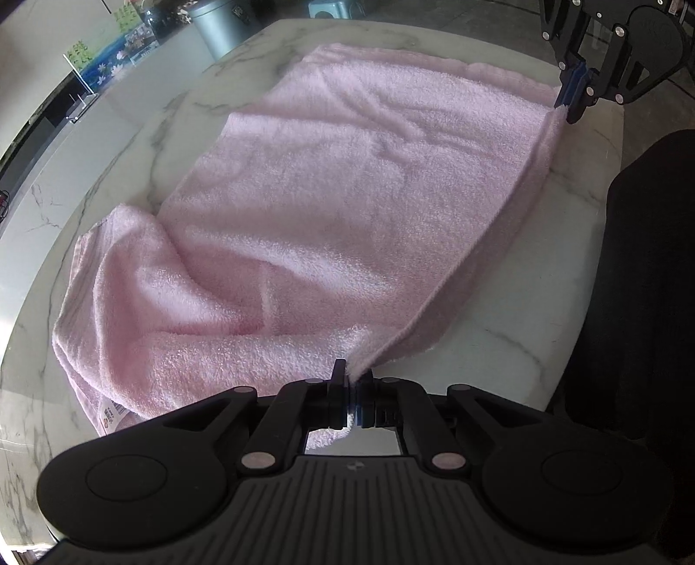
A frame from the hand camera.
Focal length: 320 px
<question>Does the pink towel near (338, 196) lie beyond 300mm of the camera? Yes or no?</question>
<answer>No</answer>
<question>Any idea how far the marble desk near (513, 330) is from the pink towel near (338, 196)?</question>
<answer>Looks like 154mm.</answer>
<question>Between the marble desk near (513, 330) and the point at (115, 192), which is at greater depth?</question>
<answer>The point at (115, 192) is further.</answer>
<question>How far does the point at (561, 448) sit from the point at (115, 192)?</question>
<answer>~461mm</answer>
<question>Checking: how far is the point at (538, 272) from my camera right now?</question>
<answer>It's about 188mm away.</answer>
<question>Range to the point at (194, 297)?</question>
<answer>215mm from the camera.</answer>
<question>How far off is the point at (75, 316) from whoever took this picture?</question>
<answer>Its depth is about 252mm.</answer>
<question>Q: distance between the point at (497, 274) and the point at (500, 330)?</question>
<answer>It's about 37mm.</answer>
